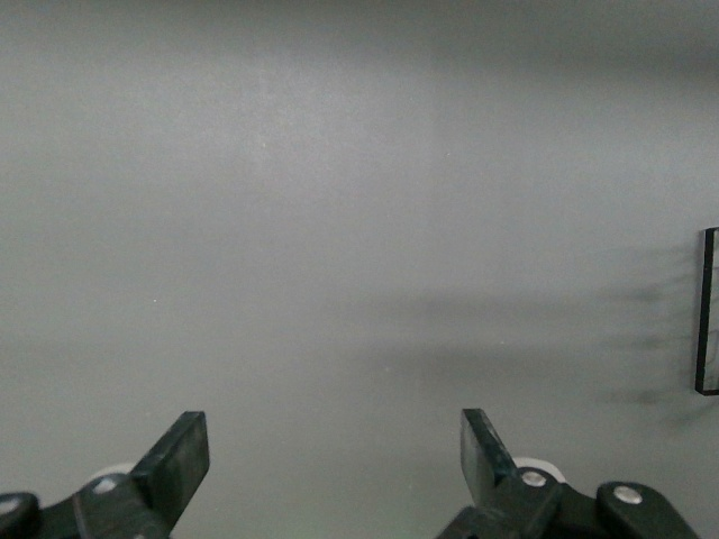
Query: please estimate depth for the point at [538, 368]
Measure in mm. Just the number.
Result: 589
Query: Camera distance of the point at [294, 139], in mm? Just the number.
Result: 540
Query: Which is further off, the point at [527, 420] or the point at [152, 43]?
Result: point at [527, 420]
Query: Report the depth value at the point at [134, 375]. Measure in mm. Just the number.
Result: 599
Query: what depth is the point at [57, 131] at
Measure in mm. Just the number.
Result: 542
